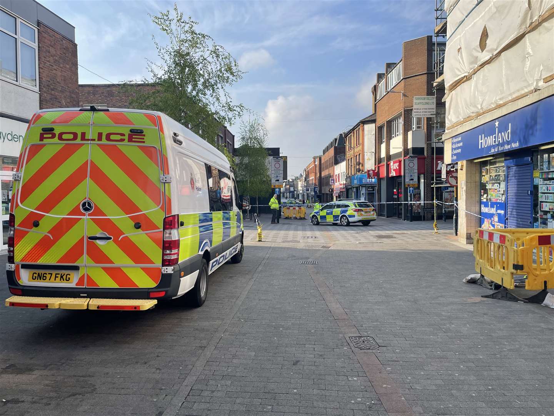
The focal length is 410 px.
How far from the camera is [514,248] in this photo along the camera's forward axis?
640 centimetres

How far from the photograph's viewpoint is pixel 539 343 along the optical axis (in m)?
4.68

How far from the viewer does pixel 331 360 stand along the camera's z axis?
4.21 meters

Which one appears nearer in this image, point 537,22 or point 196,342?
point 196,342

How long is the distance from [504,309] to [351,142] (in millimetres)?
43607

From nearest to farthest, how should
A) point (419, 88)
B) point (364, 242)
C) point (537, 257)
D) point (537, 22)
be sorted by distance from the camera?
point (537, 257), point (537, 22), point (364, 242), point (419, 88)

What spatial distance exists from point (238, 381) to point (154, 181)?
2.45m

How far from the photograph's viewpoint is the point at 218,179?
26.1 ft

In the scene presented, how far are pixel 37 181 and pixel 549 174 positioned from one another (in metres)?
10.5

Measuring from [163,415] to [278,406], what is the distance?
2.93 feet

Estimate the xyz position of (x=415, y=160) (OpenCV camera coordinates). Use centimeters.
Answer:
(937, -321, 2756)

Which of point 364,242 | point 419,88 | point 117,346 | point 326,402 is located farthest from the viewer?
point 419,88

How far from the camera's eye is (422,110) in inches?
958

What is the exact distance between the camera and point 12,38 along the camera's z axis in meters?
12.0

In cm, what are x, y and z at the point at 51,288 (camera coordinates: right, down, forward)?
(-264, 94, 477)

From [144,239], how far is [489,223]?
1197 cm

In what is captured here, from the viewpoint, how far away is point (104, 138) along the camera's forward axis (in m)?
4.85

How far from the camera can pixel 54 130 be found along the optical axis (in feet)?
15.9

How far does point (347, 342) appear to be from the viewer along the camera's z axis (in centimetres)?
475

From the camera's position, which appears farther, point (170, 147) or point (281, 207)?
point (281, 207)

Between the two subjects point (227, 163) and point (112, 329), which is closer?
point (112, 329)

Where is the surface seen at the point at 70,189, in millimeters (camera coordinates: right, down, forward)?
(-2432, -219, 4797)

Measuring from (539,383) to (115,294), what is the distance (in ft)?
14.4
